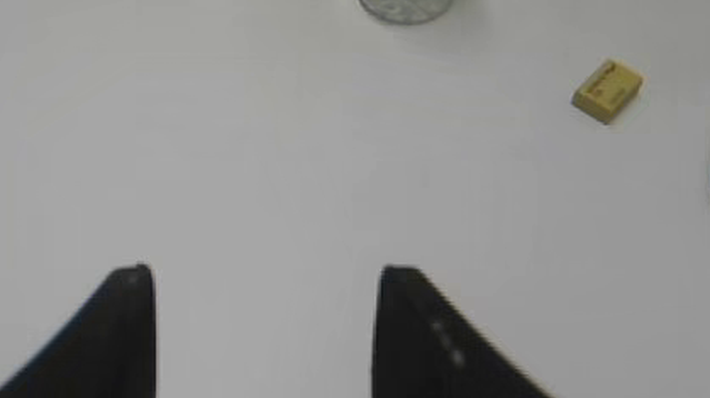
How wide is the yellow eraser at pixel x=614, y=83 where the fingers would close on it?
1. 0.011 m
2. 0.022 m
2.
Give an estimate of the overall length of the yellow eraser at pixel x=614, y=83.
1. 0.117 m
2. 0.035 m
3. 0.216 m
4. 0.064 m
2.
What's the distance to the yellow eraser at pixel x=614, y=83 from the camera position?
1. 0.643 m
2. 0.445 m
2.
